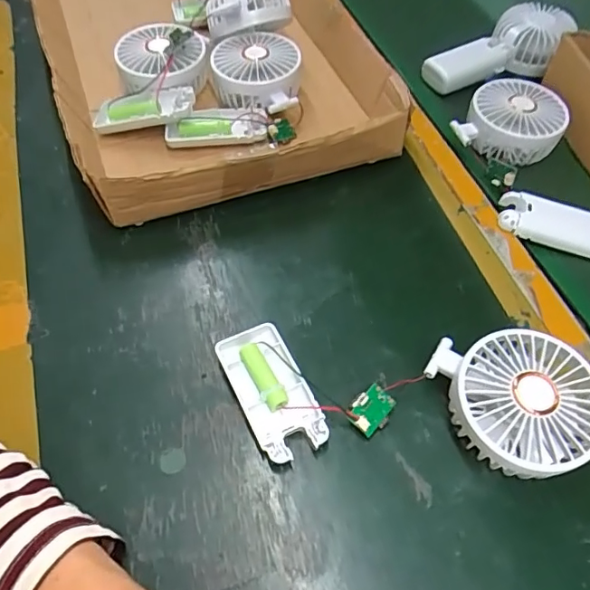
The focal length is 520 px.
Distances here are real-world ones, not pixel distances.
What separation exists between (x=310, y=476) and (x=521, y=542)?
12.9 cm

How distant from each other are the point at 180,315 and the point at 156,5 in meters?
0.718

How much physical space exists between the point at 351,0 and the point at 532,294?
2.199 feet

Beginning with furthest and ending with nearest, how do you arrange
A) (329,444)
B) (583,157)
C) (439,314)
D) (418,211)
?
1. (583,157)
2. (418,211)
3. (439,314)
4. (329,444)

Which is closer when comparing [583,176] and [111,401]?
[111,401]

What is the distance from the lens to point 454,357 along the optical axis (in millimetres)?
338

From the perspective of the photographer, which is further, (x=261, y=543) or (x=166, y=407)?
(x=166, y=407)

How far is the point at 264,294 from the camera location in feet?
1.306

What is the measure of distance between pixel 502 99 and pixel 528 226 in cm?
14.1

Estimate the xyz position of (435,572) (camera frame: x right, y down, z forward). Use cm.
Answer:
(8.0, 15.8, 29.4)

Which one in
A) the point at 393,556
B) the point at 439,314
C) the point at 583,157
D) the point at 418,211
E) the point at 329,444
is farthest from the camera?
the point at 583,157

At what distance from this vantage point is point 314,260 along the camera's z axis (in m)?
0.421

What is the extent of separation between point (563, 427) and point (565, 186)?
0.286 meters

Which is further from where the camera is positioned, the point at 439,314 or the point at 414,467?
the point at 439,314

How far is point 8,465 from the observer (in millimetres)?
265

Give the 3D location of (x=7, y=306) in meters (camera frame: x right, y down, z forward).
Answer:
(-0.215, 0.008, 0.386)

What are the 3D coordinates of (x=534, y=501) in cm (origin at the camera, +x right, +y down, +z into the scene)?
(14.7, 12.7, 31.6)

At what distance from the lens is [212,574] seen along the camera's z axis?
289 mm

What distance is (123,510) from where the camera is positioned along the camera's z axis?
30.6 cm

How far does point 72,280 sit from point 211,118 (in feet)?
0.661

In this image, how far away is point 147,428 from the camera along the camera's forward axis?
33.3 centimetres

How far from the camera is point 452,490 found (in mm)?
319

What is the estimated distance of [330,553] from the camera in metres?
0.296
